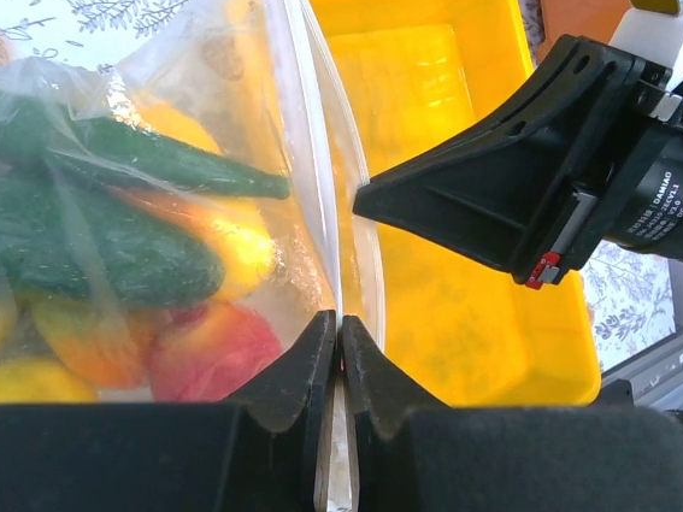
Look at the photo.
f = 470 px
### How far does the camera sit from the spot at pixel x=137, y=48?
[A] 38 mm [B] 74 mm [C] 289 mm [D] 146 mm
C

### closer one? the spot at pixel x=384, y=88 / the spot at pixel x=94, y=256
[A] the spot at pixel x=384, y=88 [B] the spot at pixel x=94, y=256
B

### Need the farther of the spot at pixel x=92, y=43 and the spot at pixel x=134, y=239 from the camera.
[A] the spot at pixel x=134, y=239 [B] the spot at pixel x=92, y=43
B

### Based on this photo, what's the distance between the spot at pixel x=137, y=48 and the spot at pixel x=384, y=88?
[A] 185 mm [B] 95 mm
A

